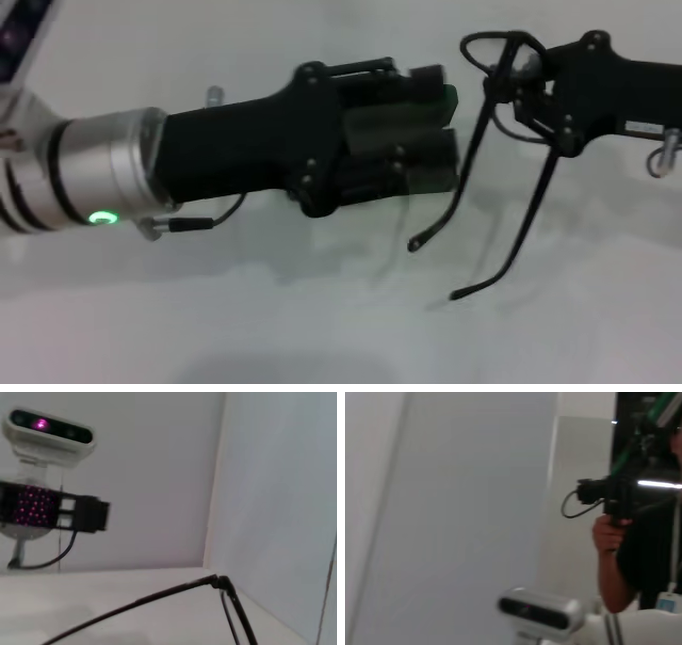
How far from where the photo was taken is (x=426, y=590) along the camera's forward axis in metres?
0.761

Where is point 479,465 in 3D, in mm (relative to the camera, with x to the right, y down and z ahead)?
(-82, -125, 820)

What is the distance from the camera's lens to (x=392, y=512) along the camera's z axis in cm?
80.9

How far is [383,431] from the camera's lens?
0.799 metres

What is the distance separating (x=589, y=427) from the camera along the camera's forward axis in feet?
6.967

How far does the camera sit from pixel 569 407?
2204 mm

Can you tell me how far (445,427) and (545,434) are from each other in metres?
0.244

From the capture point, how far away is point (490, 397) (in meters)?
0.866

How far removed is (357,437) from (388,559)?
271mm

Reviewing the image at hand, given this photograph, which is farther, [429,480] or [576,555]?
[576,555]

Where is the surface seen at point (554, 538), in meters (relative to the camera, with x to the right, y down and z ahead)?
(0.189, 0.090, 1.592)

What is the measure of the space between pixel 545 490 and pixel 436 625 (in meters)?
0.379

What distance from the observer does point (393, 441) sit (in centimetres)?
84.3

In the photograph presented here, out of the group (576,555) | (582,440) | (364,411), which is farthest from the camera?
(582,440)

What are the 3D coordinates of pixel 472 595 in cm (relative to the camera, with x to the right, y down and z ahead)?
(-8.9, 16.7, 74.9)

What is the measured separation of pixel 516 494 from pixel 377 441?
33.5 centimetres

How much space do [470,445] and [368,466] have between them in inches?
9.30

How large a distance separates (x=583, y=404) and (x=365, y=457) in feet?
5.771

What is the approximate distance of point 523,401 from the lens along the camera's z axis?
2.814 ft

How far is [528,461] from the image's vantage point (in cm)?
81.3

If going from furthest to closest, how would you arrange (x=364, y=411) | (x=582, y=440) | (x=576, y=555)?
(x=582, y=440) → (x=576, y=555) → (x=364, y=411)

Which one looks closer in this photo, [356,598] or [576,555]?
[356,598]
